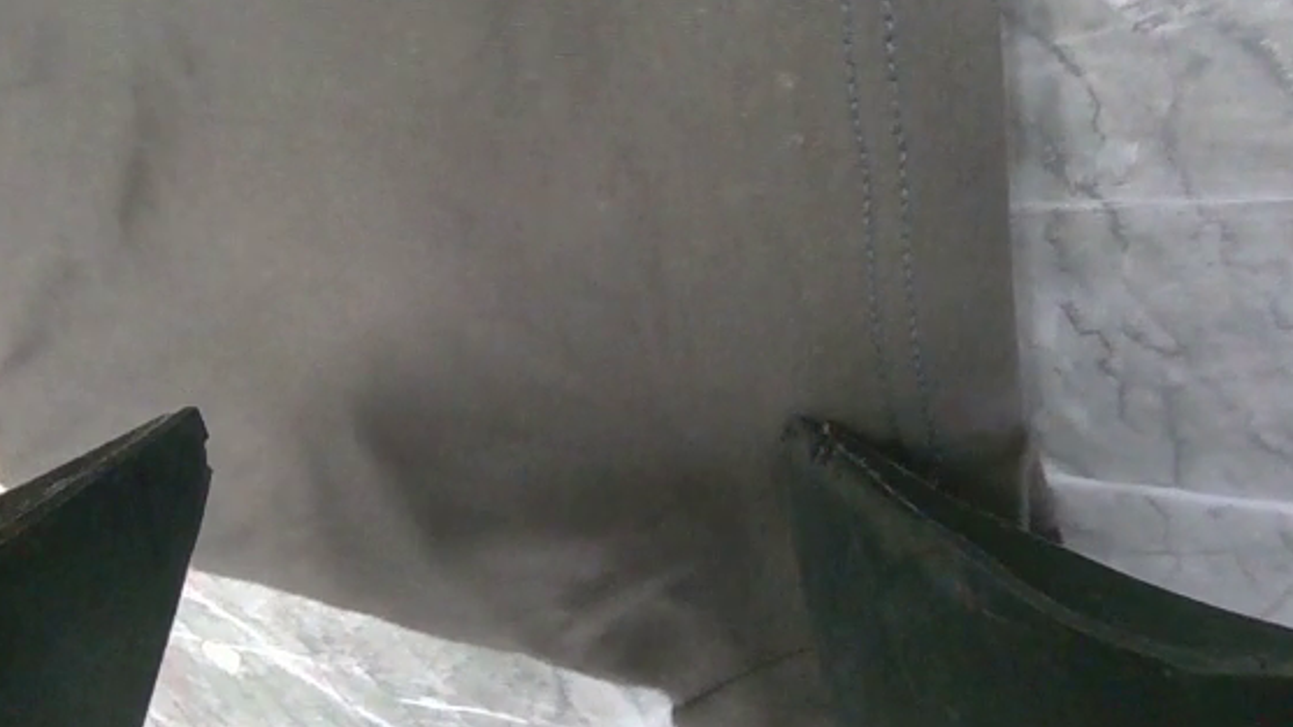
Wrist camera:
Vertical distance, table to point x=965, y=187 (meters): 0.000
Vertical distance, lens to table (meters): 0.133
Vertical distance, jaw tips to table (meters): 0.021
